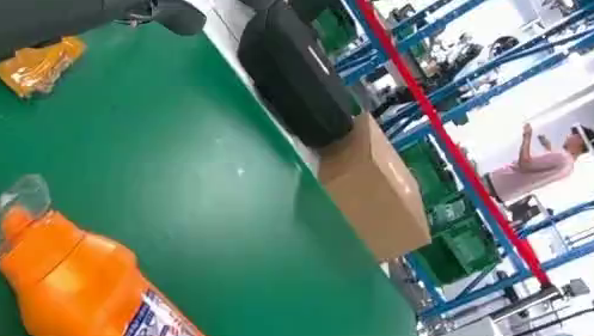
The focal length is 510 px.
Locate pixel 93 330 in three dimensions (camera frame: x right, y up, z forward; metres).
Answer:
(-0.125, -0.099, 0.318)

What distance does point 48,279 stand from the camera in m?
0.32

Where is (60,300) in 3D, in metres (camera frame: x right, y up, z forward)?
(-0.145, -0.081, 0.314)

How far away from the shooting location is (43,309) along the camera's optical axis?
31.4 cm

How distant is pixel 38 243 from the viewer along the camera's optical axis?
320 millimetres

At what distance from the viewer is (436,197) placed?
9.400 feet

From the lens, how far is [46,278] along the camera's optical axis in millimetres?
315

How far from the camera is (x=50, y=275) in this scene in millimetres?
316

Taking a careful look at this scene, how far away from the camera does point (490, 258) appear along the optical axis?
284.5 centimetres

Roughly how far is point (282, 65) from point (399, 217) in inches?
13.85

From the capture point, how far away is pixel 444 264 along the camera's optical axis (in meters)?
2.96

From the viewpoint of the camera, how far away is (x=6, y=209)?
319 mm

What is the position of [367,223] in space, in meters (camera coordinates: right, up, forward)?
(0.130, -0.100, 0.971)
